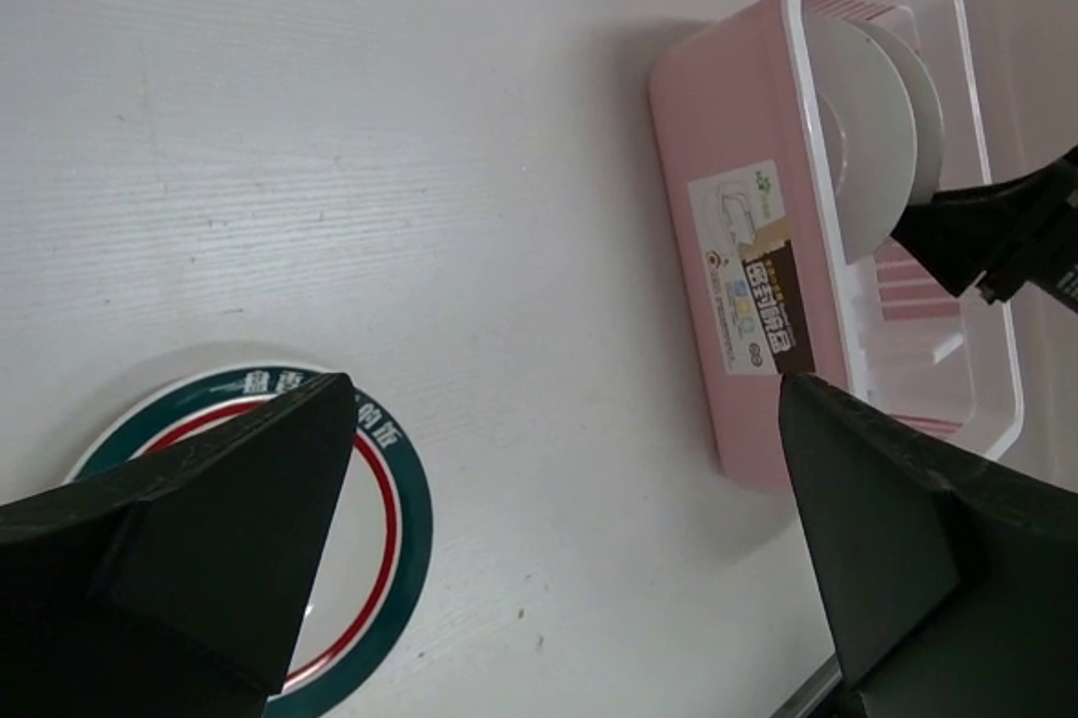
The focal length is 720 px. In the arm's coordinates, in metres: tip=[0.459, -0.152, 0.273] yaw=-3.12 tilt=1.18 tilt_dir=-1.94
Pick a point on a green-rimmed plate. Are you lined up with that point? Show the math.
Green-rimmed plate: pixel (375, 559)
Going straight down, the gripper lands at: (214, 404)
Gap right in the picture ≈ 0.083 m
Gap up in the picture ≈ -0.083 m
Picture right, in the arm's axes = (cos(yaw), sin(yaw)) = (cos(-3.12), sin(-3.12)) = (-1.000, -0.022)
Picture up, in the arm's axes = (-sin(yaw), cos(yaw)) = (0.022, -1.000)
Move = gap right × picture right + gap up × picture up = 0.083 × (-1.000, -0.022) + (-0.083) × (0.022, -1.000) = (-0.085, 0.081) m
New position = tip + move = (0.459, -0.152) + (-0.085, 0.081) = (0.374, -0.071) m
Length of the move = √((-0.085)² + 0.081²) = 0.117 m
Lined up (within 0.02 m)? 0.117 ≥ 0.02, so no
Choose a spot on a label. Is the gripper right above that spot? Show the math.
Label: pixel (750, 263)
Going straight down, the gripper lands at: (214, 404)
Gap right in the picture ≈ 0.325 m
Gap up in the picture ≈ 0.098 m
Picture right, in the arm's axes = (cos(yaw), sin(yaw)) = (cos(-3.12), sin(-3.12)) = (-1.000, -0.022)
Picture up, in the arm's axes = (-sin(yaw), cos(yaw)) = (0.022, -1.000)
Move = gap right × picture right + gap up × picture up = 0.325 × (-1.000, -0.022) + 0.098 × (0.022, -1.000) = (-0.323, -0.105) m
New position = tip + move = (0.459, -0.152) + (-0.323, -0.105) = (0.136, -0.257) m
Length of the move = √((-0.323)² + (-0.105)²) = 0.340 m
Lined up (within 0.02 m)? 0.340 ≥ 0.02, so no
